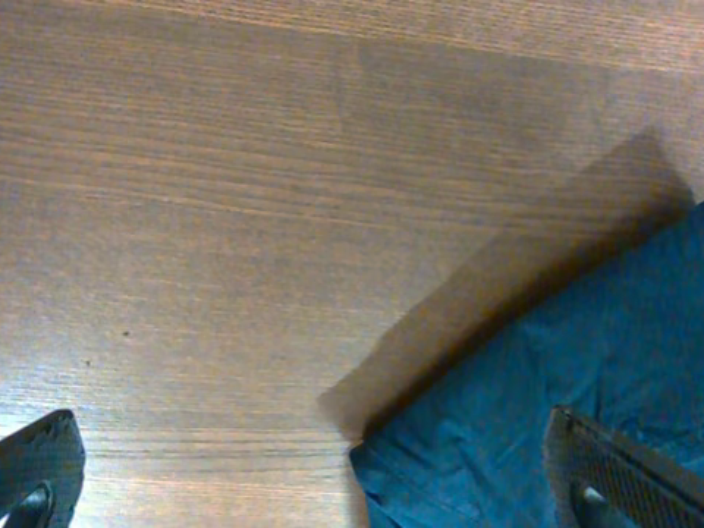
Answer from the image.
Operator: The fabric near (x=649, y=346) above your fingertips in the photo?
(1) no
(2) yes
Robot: (2) yes
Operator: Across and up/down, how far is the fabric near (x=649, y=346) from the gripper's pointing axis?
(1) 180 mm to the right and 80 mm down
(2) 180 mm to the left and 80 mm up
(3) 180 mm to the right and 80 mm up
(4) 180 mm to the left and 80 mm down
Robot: (1) 180 mm to the right and 80 mm down
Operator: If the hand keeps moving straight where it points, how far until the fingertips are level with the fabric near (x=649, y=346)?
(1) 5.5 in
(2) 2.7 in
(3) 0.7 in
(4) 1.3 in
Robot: (1) 5.5 in
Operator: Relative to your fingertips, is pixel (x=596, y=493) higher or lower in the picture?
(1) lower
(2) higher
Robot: (1) lower
